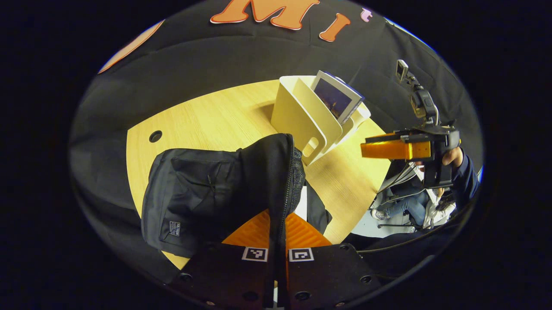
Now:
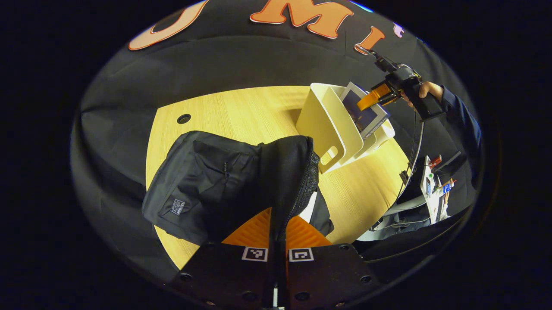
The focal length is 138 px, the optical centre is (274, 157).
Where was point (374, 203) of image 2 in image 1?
[365, 185]
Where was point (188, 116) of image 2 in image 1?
[159, 133]
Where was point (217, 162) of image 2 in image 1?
[199, 176]
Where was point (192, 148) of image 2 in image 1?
[171, 167]
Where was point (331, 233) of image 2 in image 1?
[331, 222]
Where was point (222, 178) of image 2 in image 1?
[209, 191]
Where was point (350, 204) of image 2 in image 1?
[342, 191]
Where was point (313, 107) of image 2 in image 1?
[286, 101]
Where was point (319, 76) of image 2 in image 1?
[287, 68]
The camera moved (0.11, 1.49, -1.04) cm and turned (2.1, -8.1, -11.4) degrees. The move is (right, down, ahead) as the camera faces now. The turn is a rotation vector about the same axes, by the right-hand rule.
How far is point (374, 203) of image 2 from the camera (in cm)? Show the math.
Match in image 1: (365, 185)
Lens distortion: too large to triangulate
Estimated depth ≈ 39.1 cm
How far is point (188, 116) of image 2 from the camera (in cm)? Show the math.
Match in image 1: (159, 133)
Lens distortion: too large to triangulate
Estimated depth ≈ 45.0 cm
